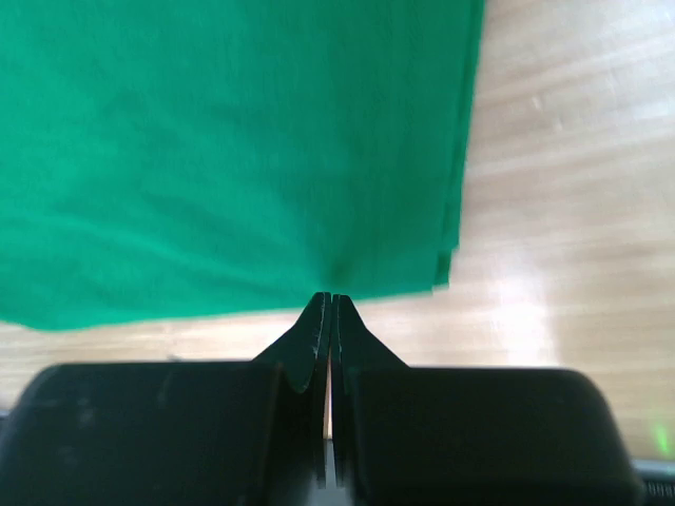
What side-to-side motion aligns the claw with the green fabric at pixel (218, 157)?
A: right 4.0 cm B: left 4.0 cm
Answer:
B: left 4.0 cm
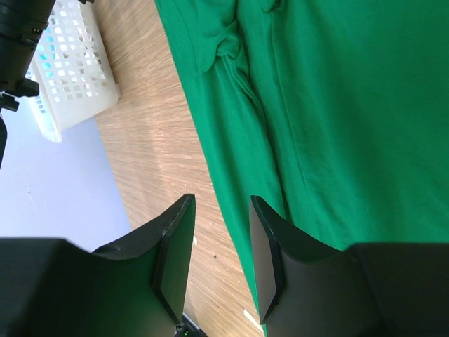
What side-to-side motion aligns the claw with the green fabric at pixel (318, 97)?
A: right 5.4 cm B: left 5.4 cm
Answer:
A: right 5.4 cm
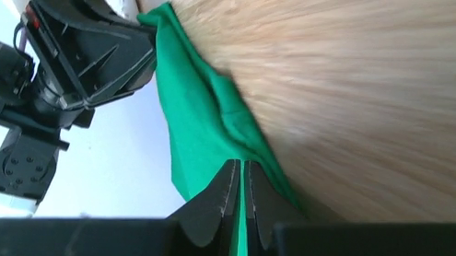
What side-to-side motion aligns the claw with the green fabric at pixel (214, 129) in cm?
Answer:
left 1.3 cm
